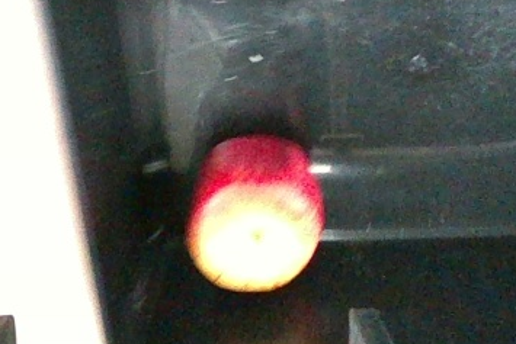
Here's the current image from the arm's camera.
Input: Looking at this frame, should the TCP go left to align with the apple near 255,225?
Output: No
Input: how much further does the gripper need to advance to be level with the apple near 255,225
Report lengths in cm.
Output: 10.6 centimetres
